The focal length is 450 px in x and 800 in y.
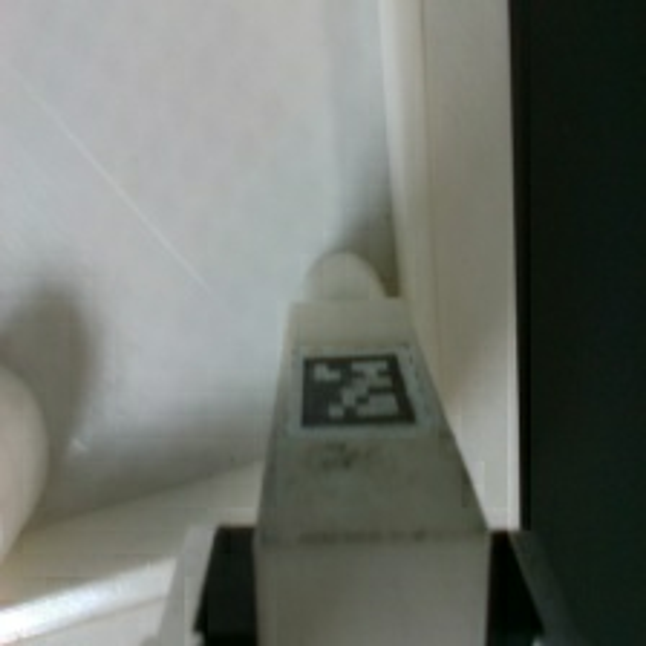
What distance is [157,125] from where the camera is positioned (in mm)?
135

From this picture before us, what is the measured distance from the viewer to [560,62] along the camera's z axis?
139mm

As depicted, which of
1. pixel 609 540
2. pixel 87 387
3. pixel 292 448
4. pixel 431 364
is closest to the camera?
pixel 292 448

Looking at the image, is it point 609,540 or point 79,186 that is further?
point 609,540

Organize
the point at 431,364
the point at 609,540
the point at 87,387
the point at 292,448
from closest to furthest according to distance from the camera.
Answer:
the point at 292,448 < the point at 431,364 < the point at 87,387 < the point at 609,540

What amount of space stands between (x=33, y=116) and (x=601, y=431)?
0.191 m

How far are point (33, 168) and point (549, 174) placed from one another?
0.515 feet

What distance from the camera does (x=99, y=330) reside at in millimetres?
144

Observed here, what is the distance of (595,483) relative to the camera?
6.42 inches

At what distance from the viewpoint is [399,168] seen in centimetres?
12.2

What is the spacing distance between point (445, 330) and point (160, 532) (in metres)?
0.090

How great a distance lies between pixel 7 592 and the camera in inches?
5.26

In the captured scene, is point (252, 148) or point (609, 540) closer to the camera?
point (252, 148)

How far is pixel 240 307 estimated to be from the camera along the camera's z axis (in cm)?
14.5

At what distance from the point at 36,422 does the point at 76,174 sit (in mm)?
47

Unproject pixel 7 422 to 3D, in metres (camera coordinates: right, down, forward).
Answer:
(-0.094, 0.017, 0.134)

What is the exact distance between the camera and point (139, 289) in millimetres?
142

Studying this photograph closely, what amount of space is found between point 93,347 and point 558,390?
15.3cm

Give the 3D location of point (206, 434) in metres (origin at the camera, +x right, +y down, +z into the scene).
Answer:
(-0.040, 0.022, 0.151)

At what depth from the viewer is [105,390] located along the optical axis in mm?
147

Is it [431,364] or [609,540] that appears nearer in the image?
[431,364]

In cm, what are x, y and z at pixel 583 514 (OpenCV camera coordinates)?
(9.2, 4.0, 16.5)
